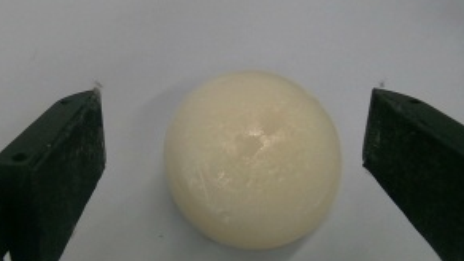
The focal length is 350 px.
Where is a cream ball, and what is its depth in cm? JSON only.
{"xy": [251, 159], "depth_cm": 11.8}
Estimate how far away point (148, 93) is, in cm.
17.0
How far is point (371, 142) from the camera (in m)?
0.094
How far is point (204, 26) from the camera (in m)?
0.191
